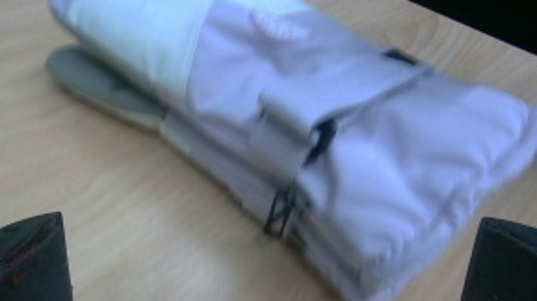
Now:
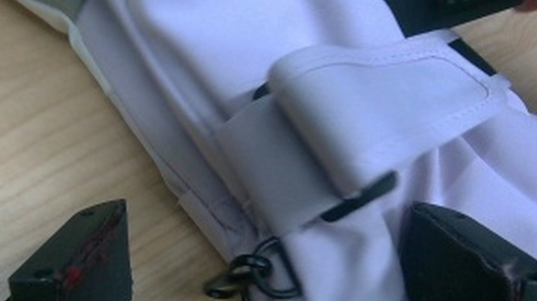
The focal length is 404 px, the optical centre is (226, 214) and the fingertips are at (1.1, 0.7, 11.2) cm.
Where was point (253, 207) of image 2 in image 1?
[280, 179]
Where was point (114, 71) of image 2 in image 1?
[189, 140]
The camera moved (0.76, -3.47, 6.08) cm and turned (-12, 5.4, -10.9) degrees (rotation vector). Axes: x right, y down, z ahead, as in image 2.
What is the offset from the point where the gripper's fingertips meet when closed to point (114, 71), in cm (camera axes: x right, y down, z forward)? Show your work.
Match in image 1: (189, 140)
Lens distortion: small
With the camera's turn undone = (189, 140) rotated by (12, -5.4, 10.9) degrees = (171, 37)
Shift in x = 171 − 114 = 57 px
Pixels from centre = 171 − 226 = -55 px
Depth = (focal length × move right − pixels from centre × move ahead) ÷ shift = (404 × 0.76 − (-55) × 6.08) ÷ 57 = (307.04 − (-334.4)) ÷ 57 = 641.44 ÷ 57 = 11.3 cm
Right of the camera = (x − centre x) × depth ÷ focal length = (114 − 226) × 11.3 ÷ 404 = -3.1 cm
Down from the camera = (y − centre y) × depth ÷ focal length = (71 − 214) × 11.3 ÷ 404 = -4.0 cm
From the fingertips = (right, down, depth) − fingertips = (-3.1, -4.0, 11.3) − (1.1, 0.7, 11.2) = (-4.2, -4.7, 0.1) cm
Between the fingers? no
